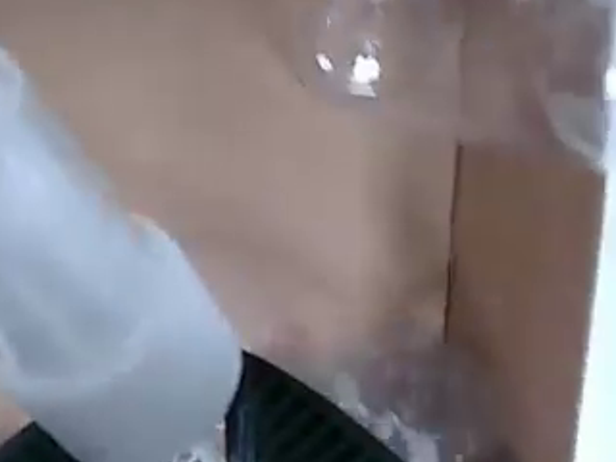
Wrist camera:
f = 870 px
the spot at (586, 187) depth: 20.7 cm.
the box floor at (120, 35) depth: 19.6 cm.
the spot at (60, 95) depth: 19.3 cm.
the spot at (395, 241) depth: 22.9 cm.
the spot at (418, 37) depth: 22.2 cm.
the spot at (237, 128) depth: 20.9 cm.
